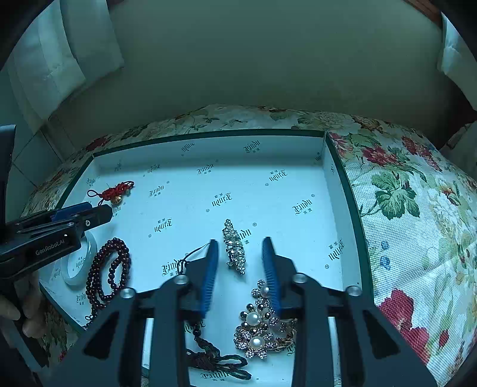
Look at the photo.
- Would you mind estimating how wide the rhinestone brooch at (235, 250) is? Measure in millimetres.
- It's about 13mm across.
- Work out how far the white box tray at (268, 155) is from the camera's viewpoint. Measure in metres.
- Roughly 0.188m.
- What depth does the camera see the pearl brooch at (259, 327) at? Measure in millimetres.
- About 90mm from the camera.
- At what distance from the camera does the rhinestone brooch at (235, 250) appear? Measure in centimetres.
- Depth: 12.6cm.
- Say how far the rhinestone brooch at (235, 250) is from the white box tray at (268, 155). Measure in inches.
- I'd say 4.3in.
